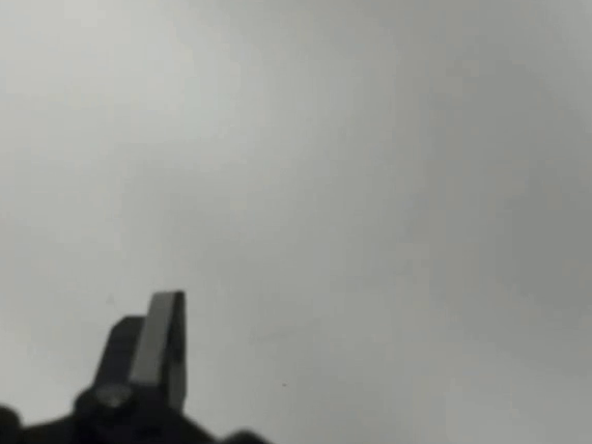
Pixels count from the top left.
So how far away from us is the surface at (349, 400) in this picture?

41.2 cm

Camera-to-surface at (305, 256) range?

39.3 cm

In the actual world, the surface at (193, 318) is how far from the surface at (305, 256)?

6.7 cm

